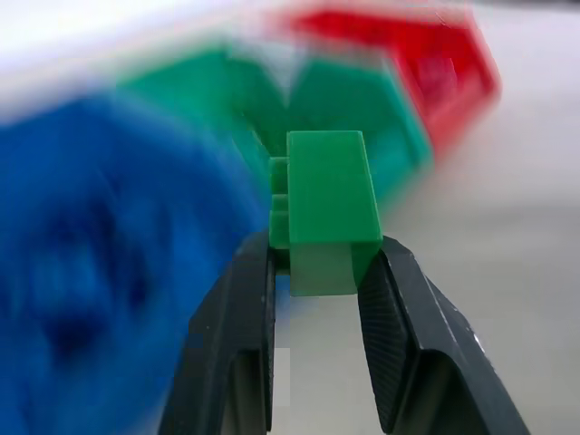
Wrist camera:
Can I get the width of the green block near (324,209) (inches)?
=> 1.0
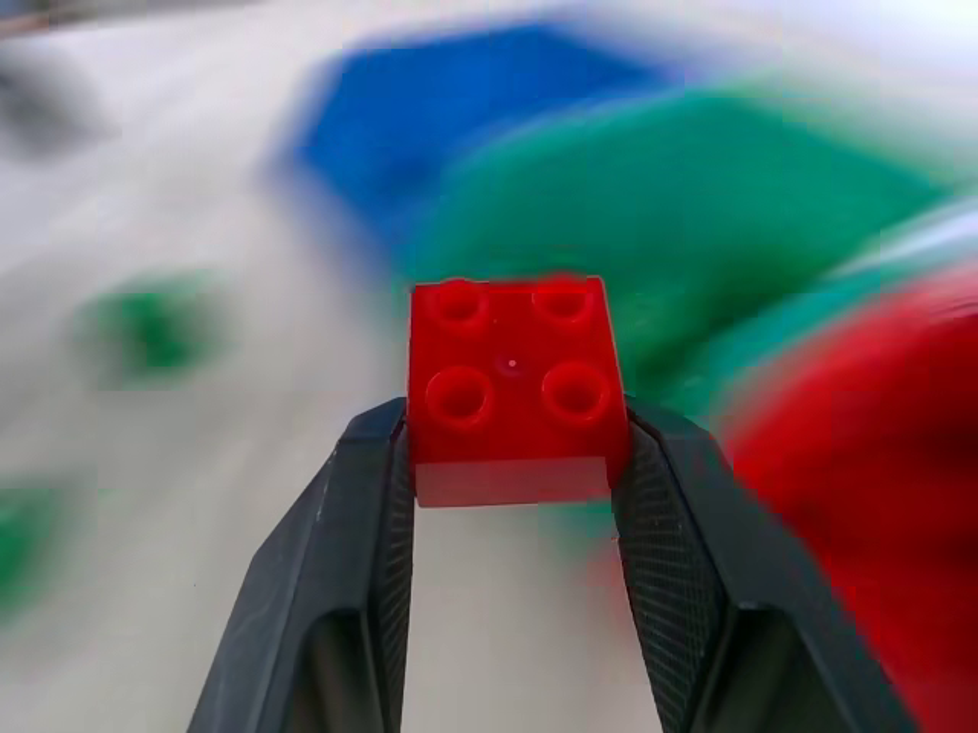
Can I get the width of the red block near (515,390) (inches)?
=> 1.2
